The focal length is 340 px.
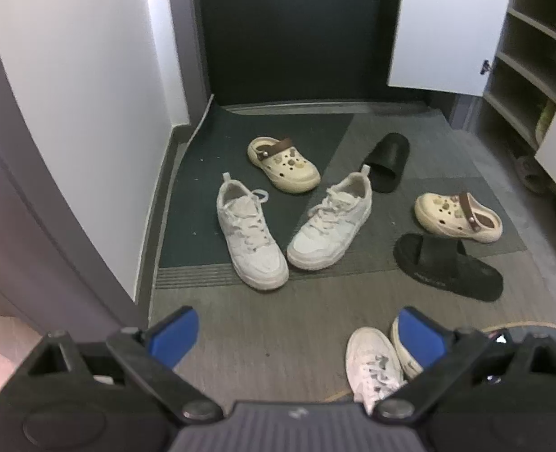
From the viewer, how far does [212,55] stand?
1.053m

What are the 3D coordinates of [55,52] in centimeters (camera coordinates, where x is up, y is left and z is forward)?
(24.4, 32.0, 34.5)

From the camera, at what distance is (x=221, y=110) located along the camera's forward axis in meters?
1.120

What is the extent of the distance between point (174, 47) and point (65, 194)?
0.644 m

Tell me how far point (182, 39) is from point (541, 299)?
1209 millimetres

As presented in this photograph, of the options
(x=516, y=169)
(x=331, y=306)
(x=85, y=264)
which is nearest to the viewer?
(x=85, y=264)

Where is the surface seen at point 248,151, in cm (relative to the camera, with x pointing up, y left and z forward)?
(21.9, 9.0, 97.1)

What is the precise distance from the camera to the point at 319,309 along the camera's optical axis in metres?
0.670

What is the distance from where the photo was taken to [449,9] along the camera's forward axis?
2.497 ft

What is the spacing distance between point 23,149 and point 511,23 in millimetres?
1302

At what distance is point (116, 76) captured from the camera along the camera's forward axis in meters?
0.587

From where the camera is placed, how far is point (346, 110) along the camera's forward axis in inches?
46.85

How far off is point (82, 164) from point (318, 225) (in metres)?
0.491

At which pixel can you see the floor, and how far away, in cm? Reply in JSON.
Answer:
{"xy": [257, 331], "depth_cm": 64.5}

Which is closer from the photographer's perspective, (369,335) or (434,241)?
(369,335)

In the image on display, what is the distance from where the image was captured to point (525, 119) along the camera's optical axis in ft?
2.803

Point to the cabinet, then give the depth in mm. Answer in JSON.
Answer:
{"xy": [536, 38], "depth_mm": 768}

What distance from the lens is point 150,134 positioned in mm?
818

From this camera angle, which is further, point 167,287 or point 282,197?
point 282,197
